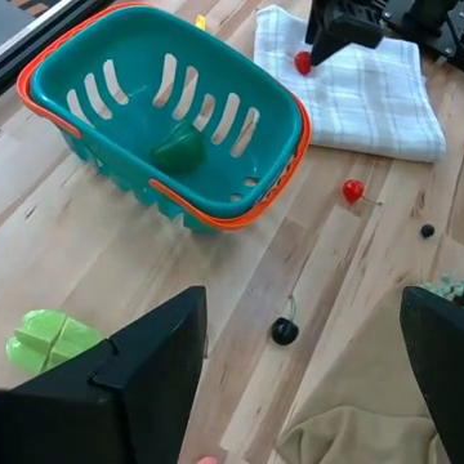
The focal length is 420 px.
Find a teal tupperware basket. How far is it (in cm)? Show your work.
Position in the image: (96, 79)
Endpoints: (64, 36), (273, 187)
Apparent size = √((273 − 64)² + (187 − 36)²) = 258 px
Physical size ≈ 23.0 cm
Distance from the camera = focal length × physical size ÷ apparent size = 420 × 23.0 ÷ 258 = 37.4 cm
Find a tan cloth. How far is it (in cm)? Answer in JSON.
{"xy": [362, 423], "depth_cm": 38.1}
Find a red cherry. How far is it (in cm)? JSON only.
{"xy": [302, 58], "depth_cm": 53.3}
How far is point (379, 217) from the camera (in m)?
0.496
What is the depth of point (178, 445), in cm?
8.5
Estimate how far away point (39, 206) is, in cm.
39.5
